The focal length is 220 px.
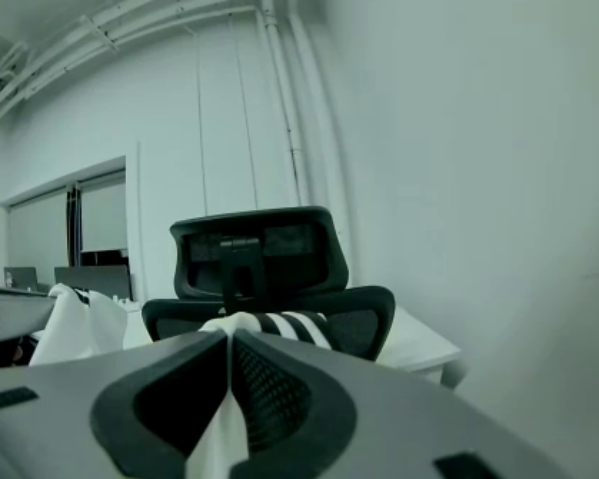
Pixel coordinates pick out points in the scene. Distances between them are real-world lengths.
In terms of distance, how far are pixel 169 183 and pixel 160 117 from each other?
1.651ft

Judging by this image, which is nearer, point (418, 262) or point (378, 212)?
point (418, 262)

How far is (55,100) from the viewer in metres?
0.98

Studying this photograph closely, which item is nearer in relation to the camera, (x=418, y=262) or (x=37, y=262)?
(x=418, y=262)

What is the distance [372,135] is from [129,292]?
67.52 inches

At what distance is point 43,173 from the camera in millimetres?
996

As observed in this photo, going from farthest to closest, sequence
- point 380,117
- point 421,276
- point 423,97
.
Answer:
point 380,117
point 421,276
point 423,97

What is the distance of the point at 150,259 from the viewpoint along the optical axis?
1.13m

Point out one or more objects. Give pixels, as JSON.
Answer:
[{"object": "cloth", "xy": [216, 443]}]

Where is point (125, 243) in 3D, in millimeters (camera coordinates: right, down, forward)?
(-1268, 51, 1252)

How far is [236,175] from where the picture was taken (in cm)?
118.5

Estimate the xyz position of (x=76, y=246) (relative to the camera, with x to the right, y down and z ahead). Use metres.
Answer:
(-1.820, 0.096, 1.185)

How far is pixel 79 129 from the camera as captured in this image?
103.9 centimetres

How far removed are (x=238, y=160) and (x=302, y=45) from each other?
94.6 cm

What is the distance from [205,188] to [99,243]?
107.2 cm

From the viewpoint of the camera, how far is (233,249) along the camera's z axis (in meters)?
0.29

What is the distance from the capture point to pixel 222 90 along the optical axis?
1167mm

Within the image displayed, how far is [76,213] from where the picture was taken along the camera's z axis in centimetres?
118.0
